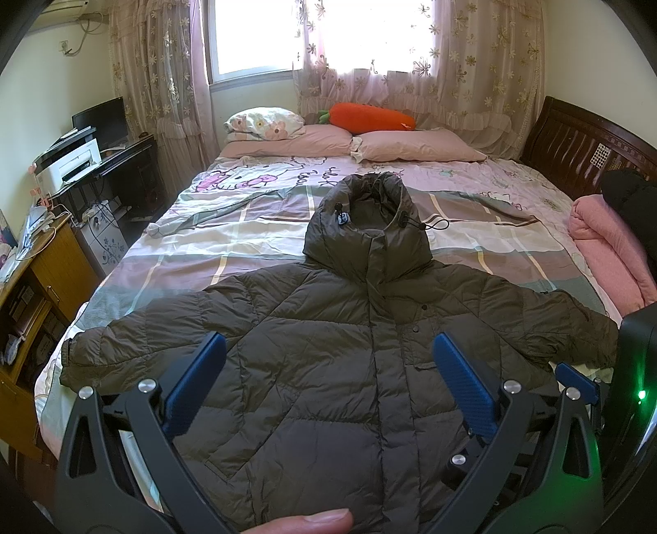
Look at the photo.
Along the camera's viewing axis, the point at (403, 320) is 0.42 m out.
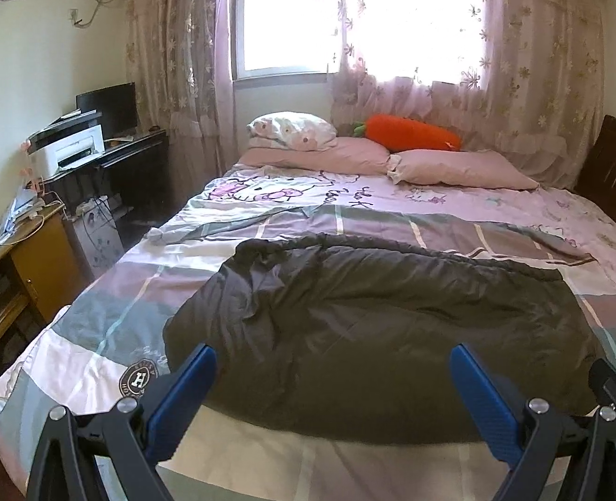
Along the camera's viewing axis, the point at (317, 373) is 0.26 m out.
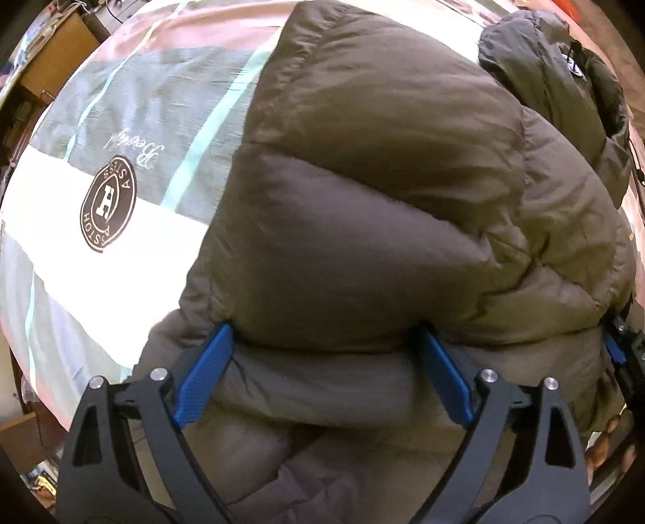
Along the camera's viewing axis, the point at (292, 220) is 0.09 m out.
